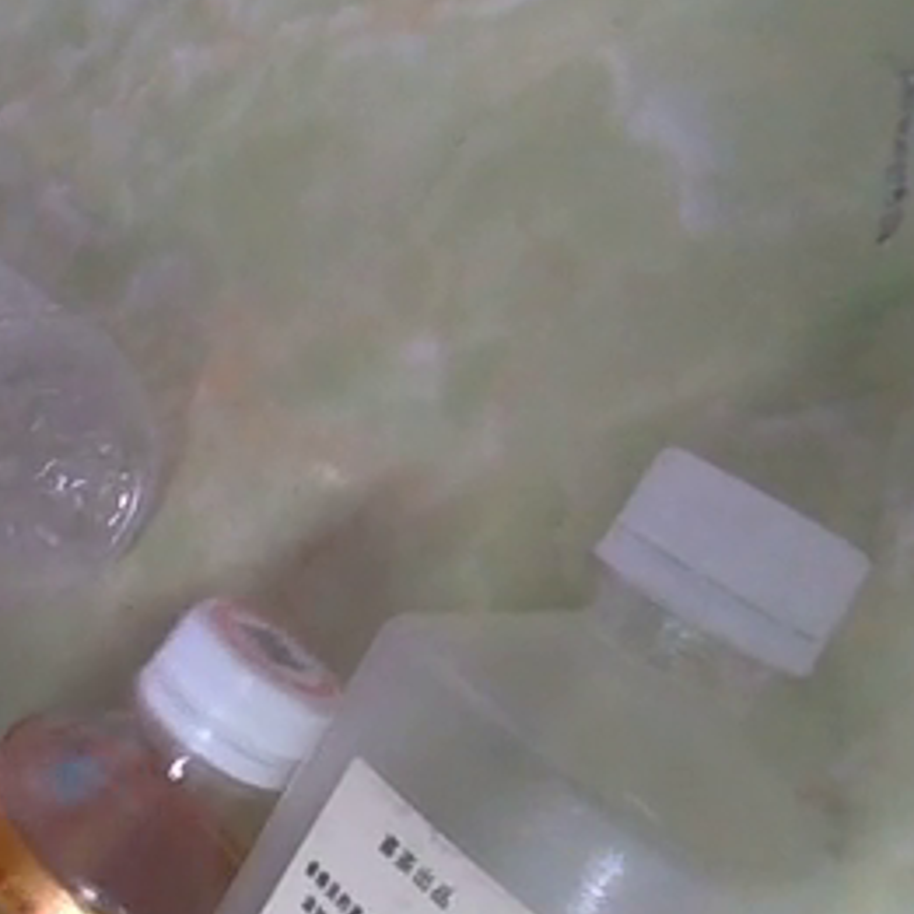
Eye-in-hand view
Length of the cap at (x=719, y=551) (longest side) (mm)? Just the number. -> 28
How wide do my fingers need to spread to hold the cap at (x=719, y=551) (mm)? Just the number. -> 17
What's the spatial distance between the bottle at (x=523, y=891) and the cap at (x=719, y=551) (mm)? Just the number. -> 47
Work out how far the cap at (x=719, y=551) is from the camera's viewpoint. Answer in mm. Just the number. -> 163
